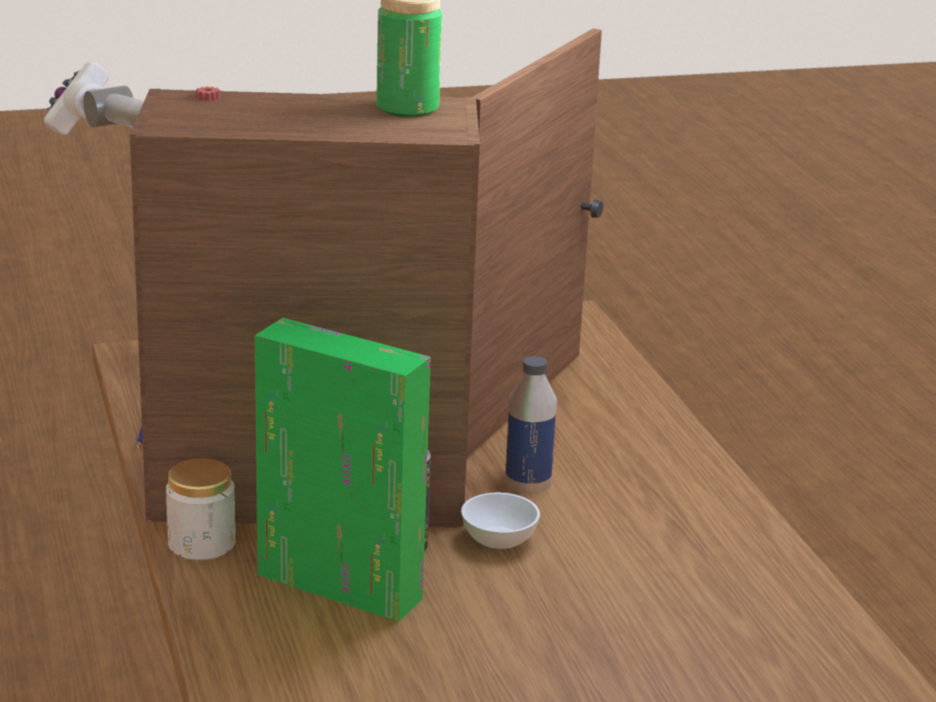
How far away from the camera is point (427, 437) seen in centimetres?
206.0

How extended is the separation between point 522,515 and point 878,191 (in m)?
4.20

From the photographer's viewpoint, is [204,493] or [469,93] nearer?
[204,493]

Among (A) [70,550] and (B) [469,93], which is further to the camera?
(B) [469,93]

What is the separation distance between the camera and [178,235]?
212.8 centimetres

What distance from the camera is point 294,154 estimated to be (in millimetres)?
2090

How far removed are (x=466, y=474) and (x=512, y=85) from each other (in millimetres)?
510

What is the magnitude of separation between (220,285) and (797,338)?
3.19m

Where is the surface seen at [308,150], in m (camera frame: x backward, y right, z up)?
(-2.088, -0.180, 0.226)

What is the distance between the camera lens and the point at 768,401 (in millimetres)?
4752

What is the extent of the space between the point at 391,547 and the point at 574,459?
47.0cm

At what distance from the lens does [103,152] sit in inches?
247.03

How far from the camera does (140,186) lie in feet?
6.89

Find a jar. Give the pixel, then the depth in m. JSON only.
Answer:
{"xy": [409, 57], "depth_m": 2.135}

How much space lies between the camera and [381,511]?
205.9cm

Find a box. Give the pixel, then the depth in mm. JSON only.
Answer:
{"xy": [342, 466], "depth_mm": 2063}

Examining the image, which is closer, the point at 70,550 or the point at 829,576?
the point at 829,576

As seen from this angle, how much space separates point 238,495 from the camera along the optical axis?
89.62 inches

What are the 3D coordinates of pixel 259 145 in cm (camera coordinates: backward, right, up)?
(-208.4, -23.5, 23.2)
